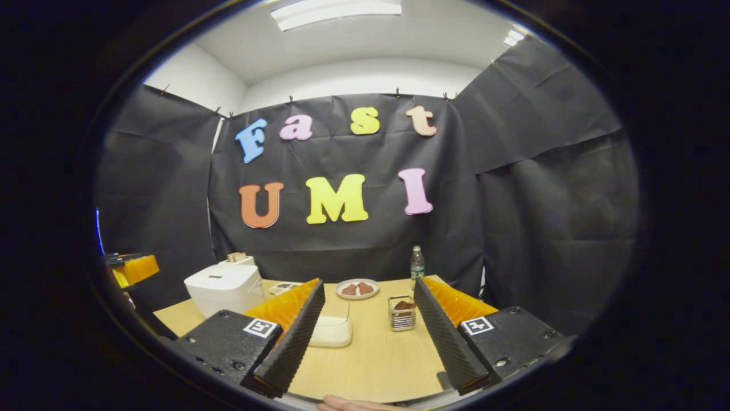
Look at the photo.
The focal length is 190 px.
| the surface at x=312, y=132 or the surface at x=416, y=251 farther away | The surface at x=312, y=132. |
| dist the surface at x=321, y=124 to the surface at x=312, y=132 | 3.5 in. |
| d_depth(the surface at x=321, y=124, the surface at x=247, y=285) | 25.7 in. |
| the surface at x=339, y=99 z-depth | 43.0 in. |
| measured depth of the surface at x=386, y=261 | 40.2 in. |
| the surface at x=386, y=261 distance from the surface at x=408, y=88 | 59.8 in. |
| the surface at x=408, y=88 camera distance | 45.6 in. |
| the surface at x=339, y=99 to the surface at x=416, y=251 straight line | 49.0 in. |
